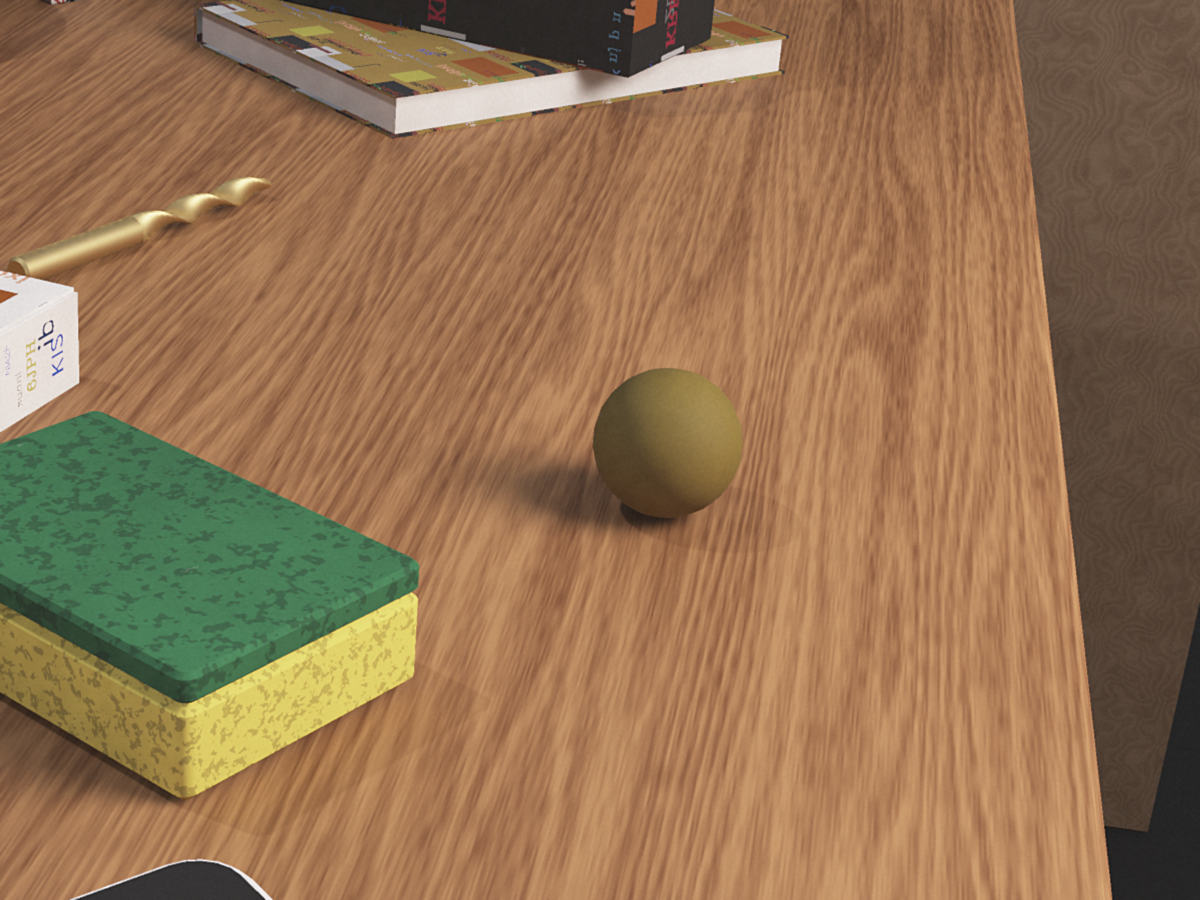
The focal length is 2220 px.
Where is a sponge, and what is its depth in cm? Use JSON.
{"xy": [185, 604], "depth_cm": 37.9}
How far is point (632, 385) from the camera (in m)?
0.469
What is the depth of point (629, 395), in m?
0.467
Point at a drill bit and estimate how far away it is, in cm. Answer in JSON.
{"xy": [129, 230], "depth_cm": 59.4}
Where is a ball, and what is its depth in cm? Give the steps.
Location: (667, 442)
Opposite edges: (593, 443), (742, 443)
Size in pixels = 742 − 593 = 149 px
Actual size ≈ 3.2 cm
Distance from the camera = focal length × actual size ÷ size in pixels = 2220 × 3.2 ÷ 149 = 47.7 cm
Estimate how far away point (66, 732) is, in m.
0.387
